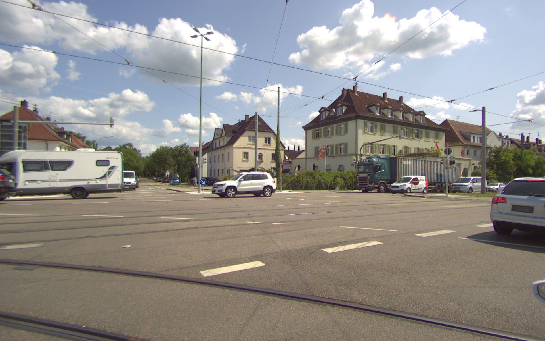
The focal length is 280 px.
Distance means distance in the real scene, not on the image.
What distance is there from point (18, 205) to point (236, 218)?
29.8 feet

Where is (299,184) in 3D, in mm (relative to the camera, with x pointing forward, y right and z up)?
(32765, 2913, -1340)

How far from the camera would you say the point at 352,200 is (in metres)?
15.3

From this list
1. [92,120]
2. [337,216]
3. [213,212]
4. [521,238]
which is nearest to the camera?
[521,238]

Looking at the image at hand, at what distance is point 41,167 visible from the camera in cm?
1581

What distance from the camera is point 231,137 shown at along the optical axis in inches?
2083

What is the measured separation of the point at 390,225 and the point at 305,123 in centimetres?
4460

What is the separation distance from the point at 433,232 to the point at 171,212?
8.12 m

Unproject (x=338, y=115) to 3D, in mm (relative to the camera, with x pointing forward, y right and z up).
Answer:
(43249, 9920, 8488)

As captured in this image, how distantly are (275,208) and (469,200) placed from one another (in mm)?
12429

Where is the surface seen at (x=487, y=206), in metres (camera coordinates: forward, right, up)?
(6.38, 4.85, -0.74)

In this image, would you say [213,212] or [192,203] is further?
[192,203]

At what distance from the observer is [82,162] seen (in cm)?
1677

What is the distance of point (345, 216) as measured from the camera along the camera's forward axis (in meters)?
9.35

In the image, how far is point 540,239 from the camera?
6042 millimetres

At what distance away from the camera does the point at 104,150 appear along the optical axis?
17344mm

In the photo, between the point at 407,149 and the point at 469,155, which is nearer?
the point at 407,149

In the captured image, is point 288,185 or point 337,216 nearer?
point 337,216

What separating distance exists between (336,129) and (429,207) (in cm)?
3301

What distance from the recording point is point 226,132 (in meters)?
55.9

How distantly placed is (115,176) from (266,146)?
37792 mm

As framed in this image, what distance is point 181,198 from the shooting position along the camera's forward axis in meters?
14.6

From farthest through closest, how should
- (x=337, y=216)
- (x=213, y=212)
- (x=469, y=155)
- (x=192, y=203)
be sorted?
(x=469, y=155), (x=192, y=203), (x=213, y=212), (x=337, y=216)
